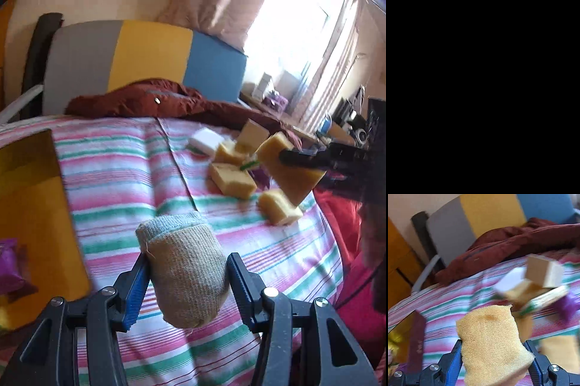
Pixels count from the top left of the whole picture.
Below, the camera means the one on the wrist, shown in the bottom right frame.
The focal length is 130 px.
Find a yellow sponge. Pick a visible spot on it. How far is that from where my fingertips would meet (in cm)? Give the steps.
Where the fingertips would meet: pixel (494, 343), depth: about 12.9 cm
Yellow sponge: pixel (492, 348), depth: about 10.3 cm
Forward = object depth - fingertip depth = 10.3 - 12.9 = -2.6 cm
Right of the fingertips: about -0.1 cm
Down from the fingertips: about -0.3 cm
Total distance = sqrt(forward^2 + right^2 + down^2) = sqrt((-2.6)^2 + (-0.1)^2 + (-0.3)^2) = 2.6 cm
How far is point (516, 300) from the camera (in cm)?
26.1
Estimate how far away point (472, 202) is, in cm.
70.6
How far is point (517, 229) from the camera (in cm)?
48.3
